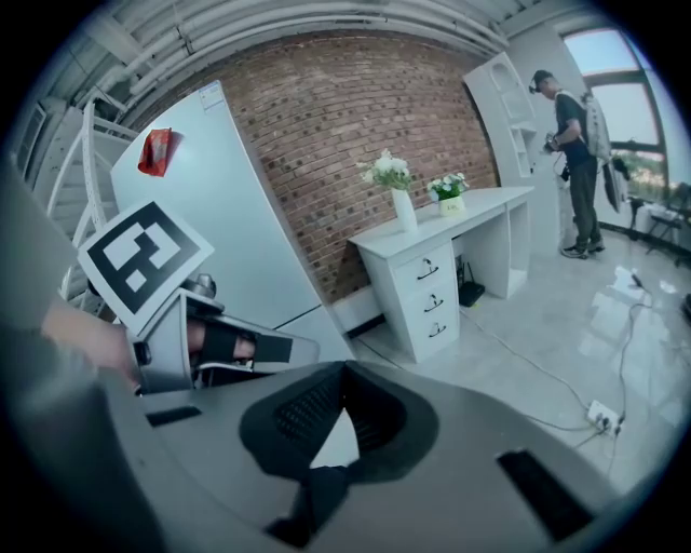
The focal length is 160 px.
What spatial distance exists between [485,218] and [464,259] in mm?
652

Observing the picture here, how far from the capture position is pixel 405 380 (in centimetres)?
7.2

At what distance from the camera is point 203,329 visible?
0.080 metres

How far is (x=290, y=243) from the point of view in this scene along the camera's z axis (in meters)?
0.466

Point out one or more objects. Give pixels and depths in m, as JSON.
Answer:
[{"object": "drawers", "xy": [429, 284], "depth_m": 0.696}]

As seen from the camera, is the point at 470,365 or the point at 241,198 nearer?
the point at 241,198

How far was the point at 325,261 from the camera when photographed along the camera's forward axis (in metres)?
1.105

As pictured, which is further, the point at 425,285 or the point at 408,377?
the point at 425,285

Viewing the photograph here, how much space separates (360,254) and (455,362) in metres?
0.911

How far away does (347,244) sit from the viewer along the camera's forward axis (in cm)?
110.2

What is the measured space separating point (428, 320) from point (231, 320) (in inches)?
33.71

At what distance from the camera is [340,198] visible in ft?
3.268

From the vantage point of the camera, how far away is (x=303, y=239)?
3.365 ft

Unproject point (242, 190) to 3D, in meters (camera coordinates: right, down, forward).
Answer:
(-0.282, -0.239, 0.371)

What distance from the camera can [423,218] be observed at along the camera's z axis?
0.772 meters

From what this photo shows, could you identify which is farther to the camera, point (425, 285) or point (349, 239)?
point (349, 239)

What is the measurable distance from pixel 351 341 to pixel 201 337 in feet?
4.179

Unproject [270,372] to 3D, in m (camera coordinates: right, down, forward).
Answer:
(-0.052, 0.065, 0.099)
